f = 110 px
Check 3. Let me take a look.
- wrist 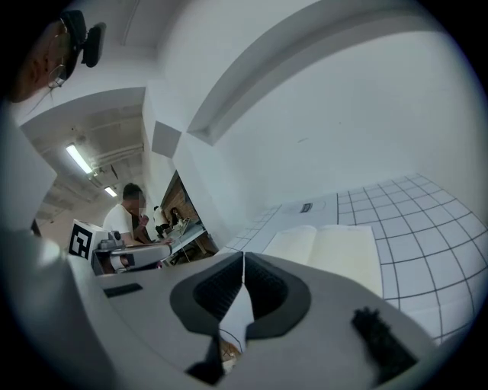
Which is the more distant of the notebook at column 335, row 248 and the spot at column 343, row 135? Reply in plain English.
The more distant is the spot at column 343, row 135.
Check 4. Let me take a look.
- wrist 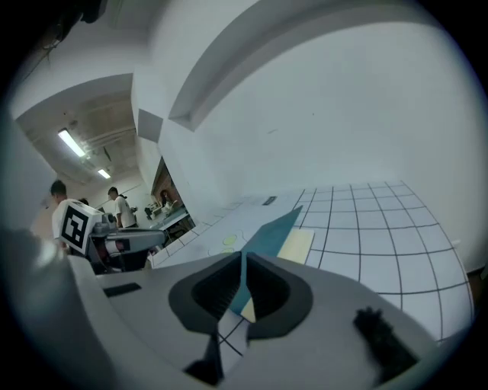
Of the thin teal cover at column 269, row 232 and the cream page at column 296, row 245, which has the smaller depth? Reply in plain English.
The nearer one is the cream page.
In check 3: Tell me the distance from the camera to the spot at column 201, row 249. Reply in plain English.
199.7 centimeters, roughly.
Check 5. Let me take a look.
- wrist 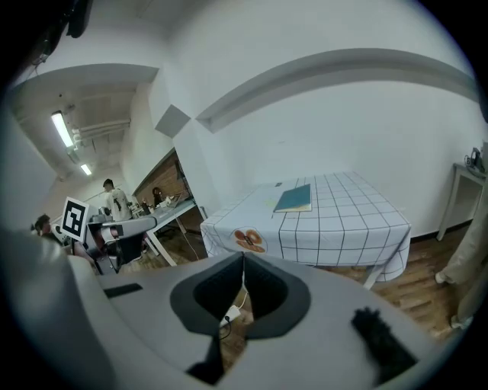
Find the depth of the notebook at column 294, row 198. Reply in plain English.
Roughly 48.9 centimeters from the viewpoint.
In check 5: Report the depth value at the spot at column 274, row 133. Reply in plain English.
The depth is 73.2 centimeters.
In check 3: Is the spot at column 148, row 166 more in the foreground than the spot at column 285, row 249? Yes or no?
no
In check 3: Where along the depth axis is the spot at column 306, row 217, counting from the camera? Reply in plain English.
It's 40.3 centimeters away.
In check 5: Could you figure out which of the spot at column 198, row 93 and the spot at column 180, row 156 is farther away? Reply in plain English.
My answer is the spot at column 180, row 156.
